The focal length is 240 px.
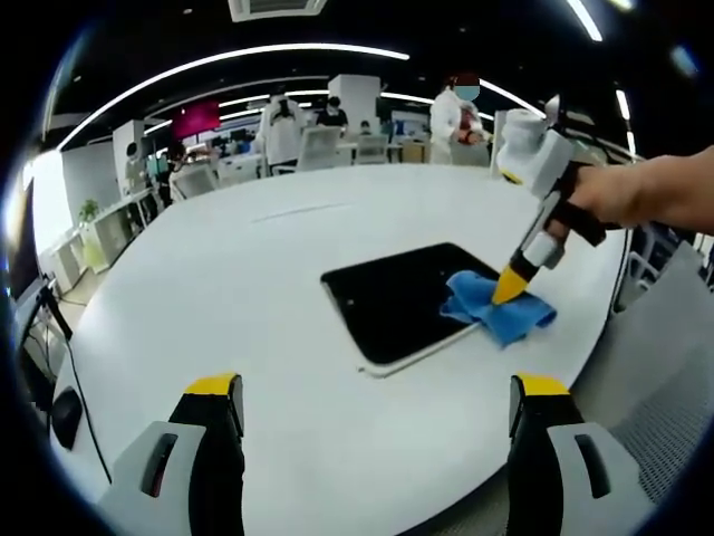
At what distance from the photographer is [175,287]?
11.35 inches

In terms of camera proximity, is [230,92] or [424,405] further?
[230,92]

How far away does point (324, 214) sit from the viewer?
1.694 feet

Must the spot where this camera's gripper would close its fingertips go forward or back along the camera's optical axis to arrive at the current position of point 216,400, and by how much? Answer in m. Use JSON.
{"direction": "back", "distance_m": 0.053}

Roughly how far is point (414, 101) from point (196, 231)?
6070 millimetres

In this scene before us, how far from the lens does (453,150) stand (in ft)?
4.653

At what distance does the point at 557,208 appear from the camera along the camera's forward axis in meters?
0.153

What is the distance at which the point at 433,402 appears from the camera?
0.167m

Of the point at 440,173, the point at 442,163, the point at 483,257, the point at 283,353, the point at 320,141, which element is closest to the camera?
the point at 283,353

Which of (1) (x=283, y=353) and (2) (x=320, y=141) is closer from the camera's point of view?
(1) (x=283, y=353)

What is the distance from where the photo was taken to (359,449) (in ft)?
0.446

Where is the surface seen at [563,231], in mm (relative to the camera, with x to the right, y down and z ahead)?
(176, -37, 157)

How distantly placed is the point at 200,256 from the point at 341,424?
40.4cm

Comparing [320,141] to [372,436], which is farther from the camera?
[320,141]

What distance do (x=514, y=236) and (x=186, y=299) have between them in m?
0.616

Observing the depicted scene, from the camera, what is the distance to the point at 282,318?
24.7 cm

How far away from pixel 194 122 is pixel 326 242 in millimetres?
2842

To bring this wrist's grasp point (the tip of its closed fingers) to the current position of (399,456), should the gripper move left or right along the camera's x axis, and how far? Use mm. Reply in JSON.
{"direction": "right", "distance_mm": 25}

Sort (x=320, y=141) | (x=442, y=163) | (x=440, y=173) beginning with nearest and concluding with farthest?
(x=440, y=173)
(x=442, y=163)
(x=320, y=141)

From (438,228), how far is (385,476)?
42.8cm

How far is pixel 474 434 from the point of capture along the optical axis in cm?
13.8

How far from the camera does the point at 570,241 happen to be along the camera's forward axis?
0.442 meters

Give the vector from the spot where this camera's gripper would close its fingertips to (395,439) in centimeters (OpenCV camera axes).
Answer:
(2.2, 7.2, 1.8)

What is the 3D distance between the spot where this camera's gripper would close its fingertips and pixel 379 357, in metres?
0.083

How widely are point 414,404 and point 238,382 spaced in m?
0.135

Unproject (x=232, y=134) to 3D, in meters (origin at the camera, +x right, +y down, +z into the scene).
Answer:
(-1.508, -1.531, 1.969)

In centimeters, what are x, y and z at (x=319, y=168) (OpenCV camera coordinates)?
(-47.0, -100.2, 207.5)
